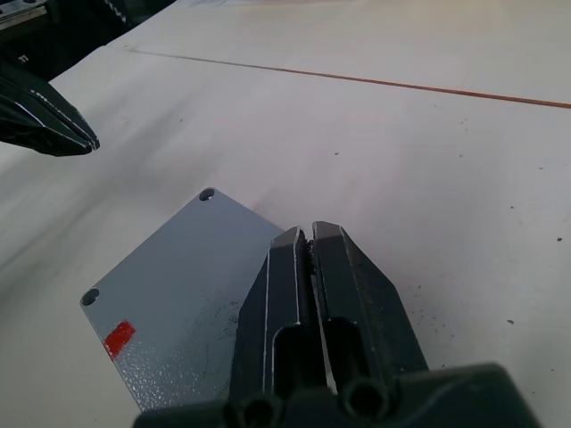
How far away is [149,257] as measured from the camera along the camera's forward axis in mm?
126

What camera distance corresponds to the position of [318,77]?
24.4 centimetres

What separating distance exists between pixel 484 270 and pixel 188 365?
0.341ft

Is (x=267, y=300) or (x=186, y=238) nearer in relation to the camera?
(x=267, y=300)

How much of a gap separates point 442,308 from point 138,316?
3.91 inches

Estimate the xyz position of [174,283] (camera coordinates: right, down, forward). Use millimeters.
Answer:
(-37, 23, 115)

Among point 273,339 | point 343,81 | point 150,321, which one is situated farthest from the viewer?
point 343,81

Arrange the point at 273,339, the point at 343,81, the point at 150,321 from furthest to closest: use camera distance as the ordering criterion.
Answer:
the point at 343,81
the point at 150,321
the point at 273,339

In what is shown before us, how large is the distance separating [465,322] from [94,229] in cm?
20.8

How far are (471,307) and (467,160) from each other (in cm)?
7.4

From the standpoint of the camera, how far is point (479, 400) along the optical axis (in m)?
0.052

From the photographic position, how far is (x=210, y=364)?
0.096 meters

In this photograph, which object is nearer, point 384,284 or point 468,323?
point 384,284

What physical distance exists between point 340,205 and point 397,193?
0.086 ft

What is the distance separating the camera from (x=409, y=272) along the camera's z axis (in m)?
0.131

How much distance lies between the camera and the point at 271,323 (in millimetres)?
65

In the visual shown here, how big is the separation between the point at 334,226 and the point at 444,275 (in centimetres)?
6.0

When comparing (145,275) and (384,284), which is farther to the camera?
(145,275)

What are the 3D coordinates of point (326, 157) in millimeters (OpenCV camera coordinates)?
(21, -29, 187)

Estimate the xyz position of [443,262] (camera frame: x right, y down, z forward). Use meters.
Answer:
(0.058, 0.019, 0.131)

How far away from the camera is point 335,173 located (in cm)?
17.7

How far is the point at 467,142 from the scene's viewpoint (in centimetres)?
16.8

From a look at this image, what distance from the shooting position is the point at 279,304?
68 millimetres
